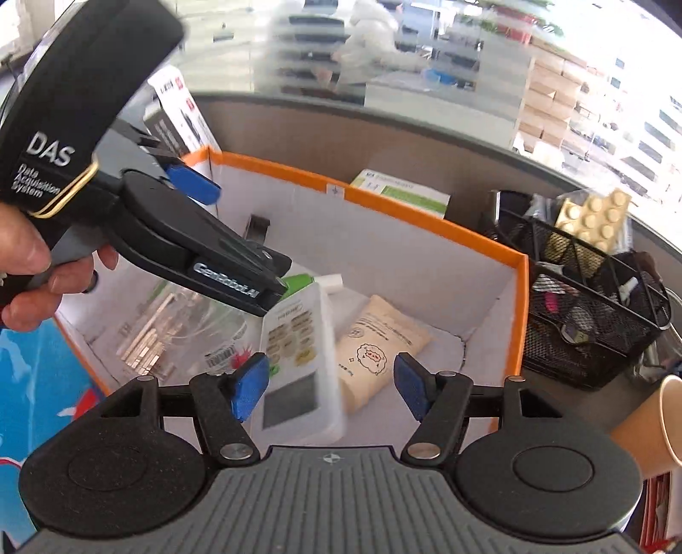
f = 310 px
Operator: Compared with the spot at pixel (297, 139), is the spot at pixel (277, 487) closer to the camera? (yes/no)
Robot: Yes
Operator: Can you tell how far the spot at pixel (376, 344) is from the camera? Report lengths in cm. Tell me briefly.
Robot: It's roughly 22.2 cm from the lens.
Operator: How far into the scene is the spot at pixel (435, 178), counting from the camera? Report lengths in cm. Tell me briefly.
Robot: About 28.9 cm.
Operator: Tell me the distance from the viewpoint to the spot at pixel (498, 49). Report lengths in cm. Tell me briefly.
Robot: Estimated at 18.5 cm.
Operator: How much depth separates the spot at pixel (121, 139) from the spot at pixel (507, 187)? Report lengths in cm. Tell me briefly.
Robot: It's 12.6 cm farther away.
